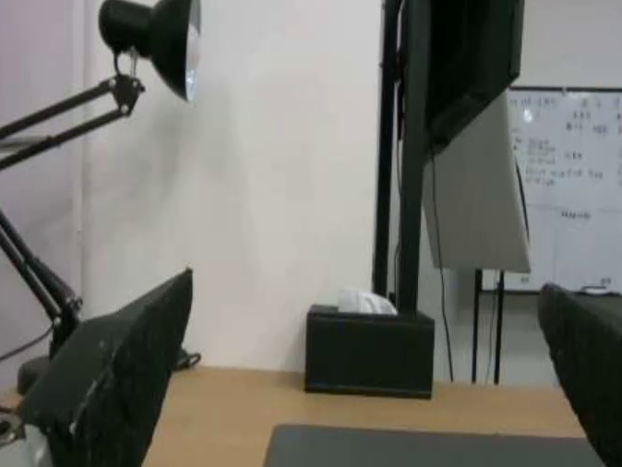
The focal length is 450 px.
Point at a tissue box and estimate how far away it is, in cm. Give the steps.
Pixel: (358, 353)
Edge pixels: (307, 348), (433, 355)
Size in pixels = √((433 - 307)² + (355 - 348)²) = 126 px
Actual size ≈ 19.7 cm
Distance from the camera = focal length · actual size / size in pixels = 450 · 19.7 / 126 = 70.4 cm
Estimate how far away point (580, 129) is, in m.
2.706
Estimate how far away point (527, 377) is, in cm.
303.8
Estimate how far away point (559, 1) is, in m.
2.719
